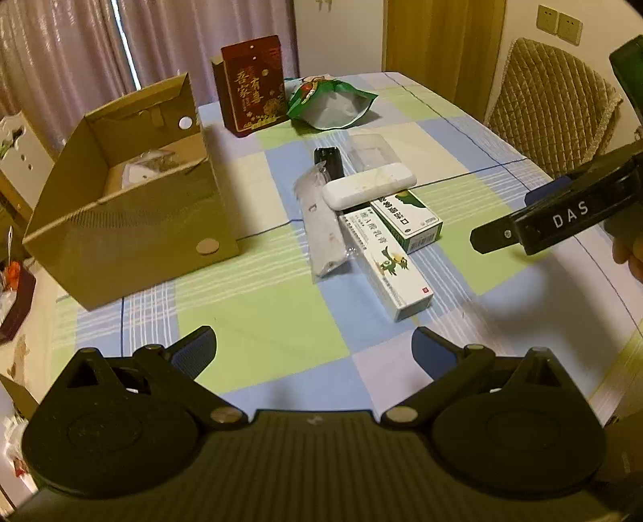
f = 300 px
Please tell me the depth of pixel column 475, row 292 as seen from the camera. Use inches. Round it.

11

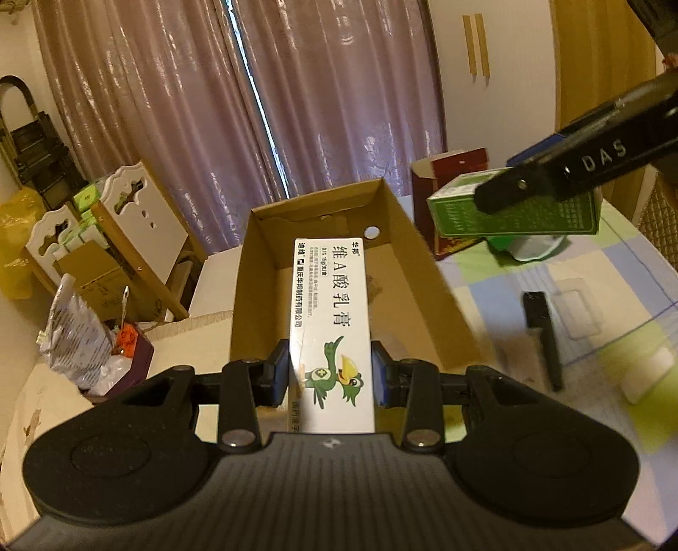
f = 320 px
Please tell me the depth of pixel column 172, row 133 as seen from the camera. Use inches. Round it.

48

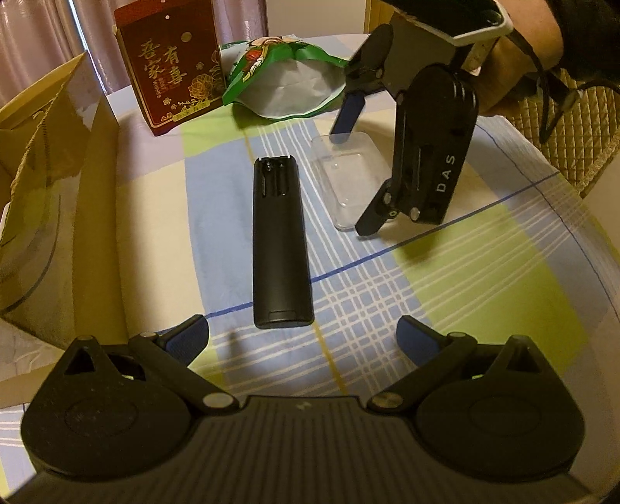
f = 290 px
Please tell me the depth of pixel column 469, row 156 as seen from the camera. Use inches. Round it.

11

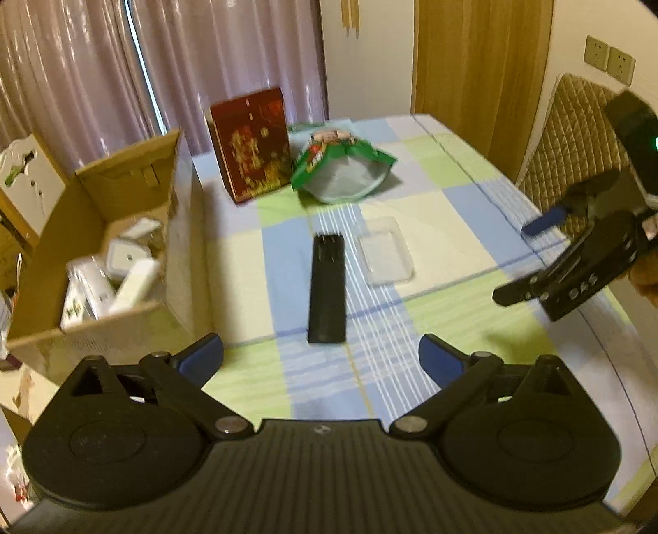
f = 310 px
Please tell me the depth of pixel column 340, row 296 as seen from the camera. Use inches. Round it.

13

